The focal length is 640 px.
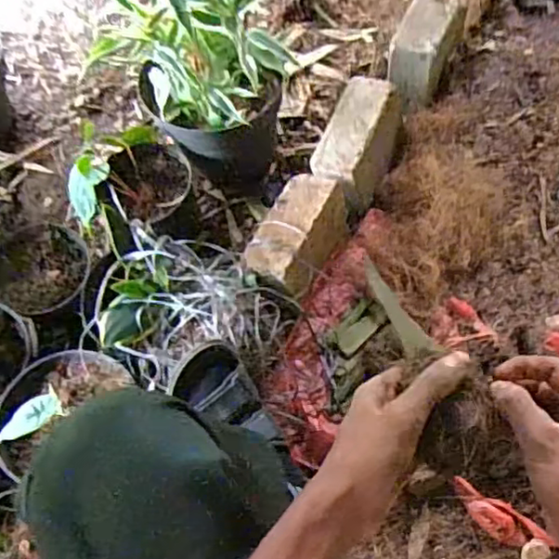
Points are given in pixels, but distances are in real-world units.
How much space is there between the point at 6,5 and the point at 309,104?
2.078ft

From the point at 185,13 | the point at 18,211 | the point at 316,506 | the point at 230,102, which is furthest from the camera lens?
the point at 18,211

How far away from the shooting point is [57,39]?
1.35 meters

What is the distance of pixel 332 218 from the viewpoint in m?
0.96

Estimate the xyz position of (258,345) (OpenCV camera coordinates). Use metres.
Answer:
(-0.025, 0.091, 0.853)

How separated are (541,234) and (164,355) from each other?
638mm

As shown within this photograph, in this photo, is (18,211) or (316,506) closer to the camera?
(316,506)

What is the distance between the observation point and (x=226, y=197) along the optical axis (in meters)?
1.14

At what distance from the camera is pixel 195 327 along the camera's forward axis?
87.1 cm

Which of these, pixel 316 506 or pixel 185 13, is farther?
pixel 185 13

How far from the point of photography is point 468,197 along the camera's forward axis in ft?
3.24

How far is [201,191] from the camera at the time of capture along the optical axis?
1.14 meters

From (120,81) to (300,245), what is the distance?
1.875 ft

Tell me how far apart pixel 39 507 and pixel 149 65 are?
0.81m

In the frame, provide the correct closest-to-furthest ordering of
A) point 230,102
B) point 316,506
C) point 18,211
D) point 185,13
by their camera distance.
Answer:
point 316,506, point 185,13, point 230,102, point 18,211

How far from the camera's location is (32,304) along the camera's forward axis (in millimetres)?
1012

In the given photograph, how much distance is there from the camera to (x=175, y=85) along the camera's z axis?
3.357ft

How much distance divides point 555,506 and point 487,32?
1100mm

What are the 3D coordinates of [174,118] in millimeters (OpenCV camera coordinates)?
(-149, -230, 1020)

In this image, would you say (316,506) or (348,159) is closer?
(316,506)

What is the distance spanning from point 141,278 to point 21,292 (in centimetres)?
21.9

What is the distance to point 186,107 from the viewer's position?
3.352 ft

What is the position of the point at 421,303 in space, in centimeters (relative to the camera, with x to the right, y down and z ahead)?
(22.1, 3.8, 97.3)
